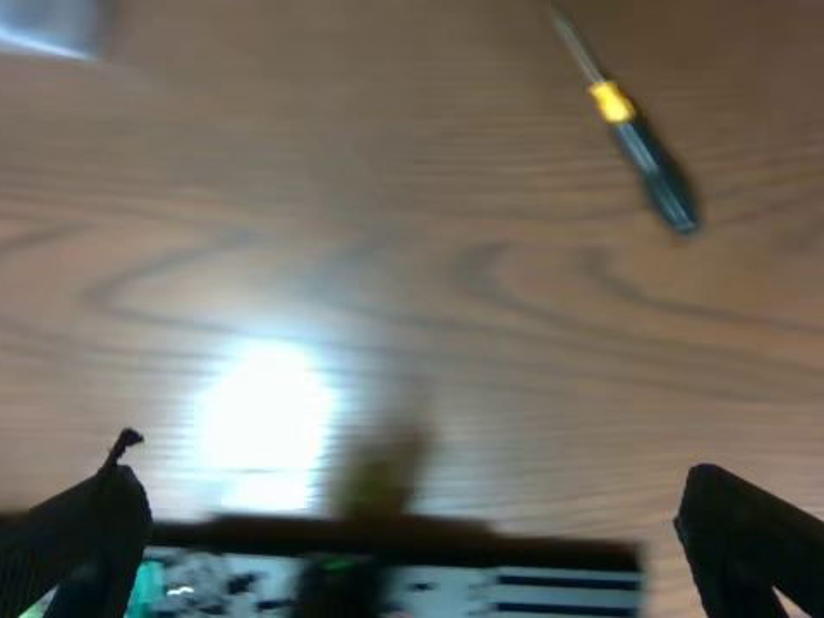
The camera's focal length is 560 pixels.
To line the gripper up with the screwdriver, it should move 13.9 cm right and 0.8 cm up.
Only counting the approach direction, the screwdriver is forward of the fingertip plane by 23.7 cm.
